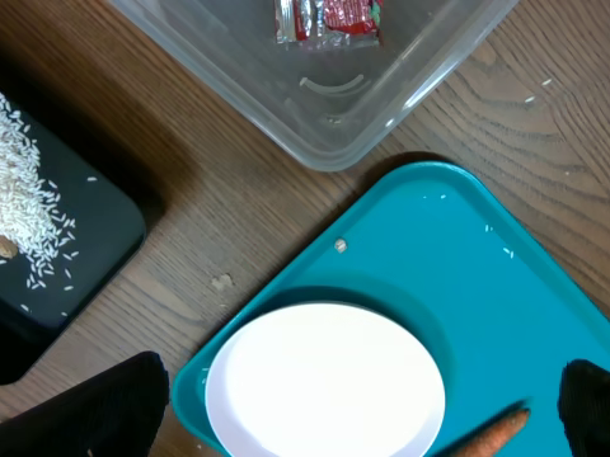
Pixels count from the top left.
To get closer to the carrot at (506, 427), which way should the gripper slide sideways in the camera's view, right or left? Return JSON. Answer: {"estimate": "right"}
To slide the black tray at (5, 334) toward the centre of the photo, which side of it should I push, left or right? Return JSON. Answer: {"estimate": "left"}
